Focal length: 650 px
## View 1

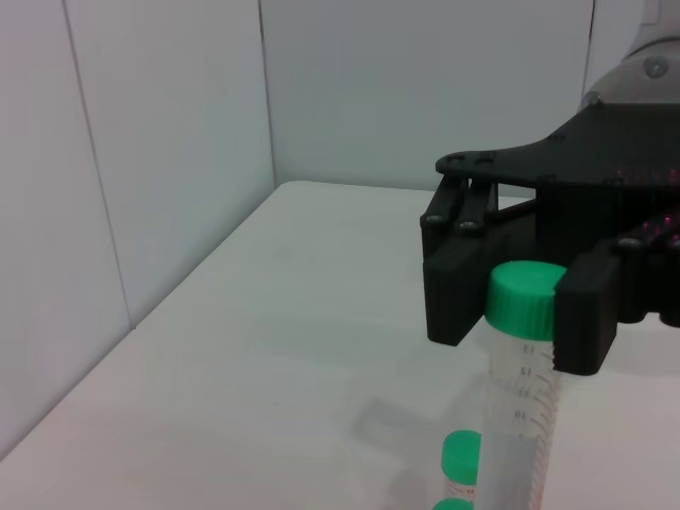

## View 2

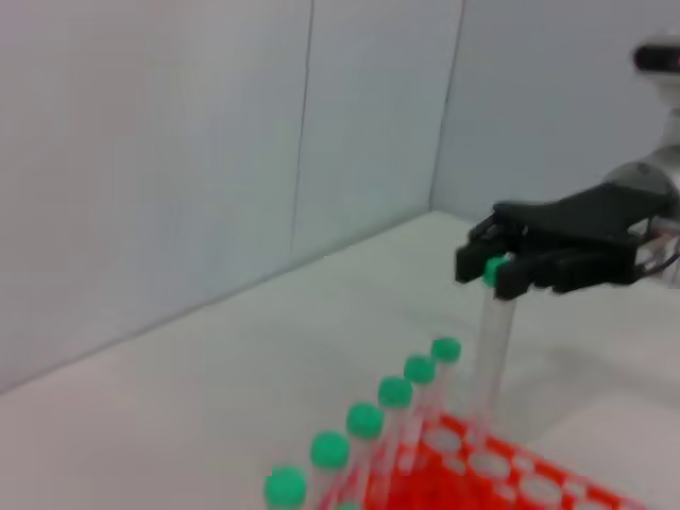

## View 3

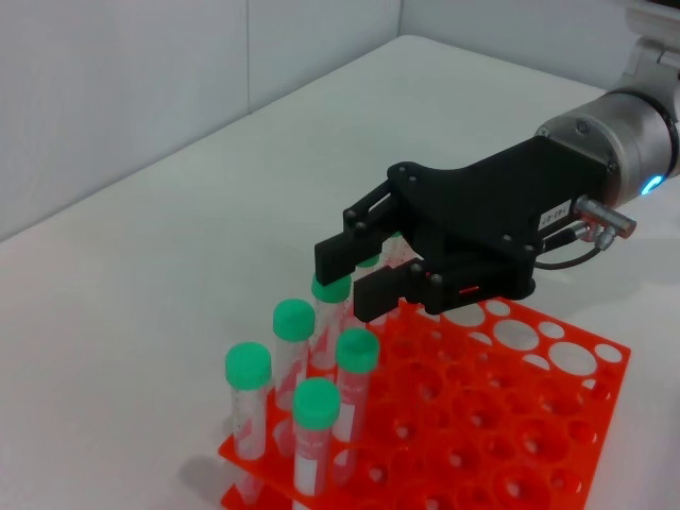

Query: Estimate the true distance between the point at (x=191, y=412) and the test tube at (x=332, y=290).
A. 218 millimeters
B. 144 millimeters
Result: B. 144 millimeters
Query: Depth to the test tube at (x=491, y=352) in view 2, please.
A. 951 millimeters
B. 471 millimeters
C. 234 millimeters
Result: B. 471 millimeters
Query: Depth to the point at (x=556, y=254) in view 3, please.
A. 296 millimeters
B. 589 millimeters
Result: B. 589 millimeters
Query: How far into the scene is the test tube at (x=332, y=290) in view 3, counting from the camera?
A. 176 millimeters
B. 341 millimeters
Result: B. 341 millimeters
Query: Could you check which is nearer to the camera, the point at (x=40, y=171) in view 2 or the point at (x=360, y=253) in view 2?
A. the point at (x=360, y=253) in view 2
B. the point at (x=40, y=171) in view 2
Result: B. the point at (x=40, y=171) in view 2
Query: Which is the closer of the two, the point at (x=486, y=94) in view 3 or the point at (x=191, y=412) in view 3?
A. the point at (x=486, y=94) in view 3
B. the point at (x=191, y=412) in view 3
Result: B. the point at (x=191, y=412) in view 3
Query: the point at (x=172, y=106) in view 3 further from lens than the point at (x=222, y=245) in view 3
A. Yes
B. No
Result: A. Yes
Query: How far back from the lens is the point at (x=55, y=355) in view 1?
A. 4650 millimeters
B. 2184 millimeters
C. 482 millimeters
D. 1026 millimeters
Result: C. 482 millimeters
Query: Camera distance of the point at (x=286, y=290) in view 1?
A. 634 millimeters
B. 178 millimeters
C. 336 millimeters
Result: A. 634 millimeters
